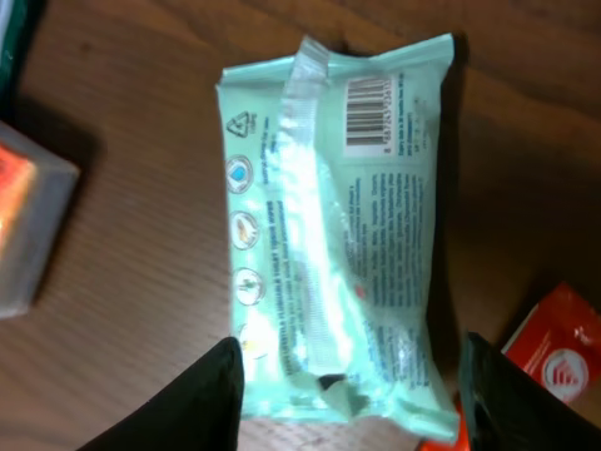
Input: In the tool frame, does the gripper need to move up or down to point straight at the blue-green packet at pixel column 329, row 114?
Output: Up
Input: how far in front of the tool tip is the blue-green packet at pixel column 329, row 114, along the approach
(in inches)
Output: 2.3in
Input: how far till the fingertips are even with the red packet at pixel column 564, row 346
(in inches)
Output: 1.0in
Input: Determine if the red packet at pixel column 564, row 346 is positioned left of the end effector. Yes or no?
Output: No
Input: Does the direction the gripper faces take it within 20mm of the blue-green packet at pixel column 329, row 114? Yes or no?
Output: No
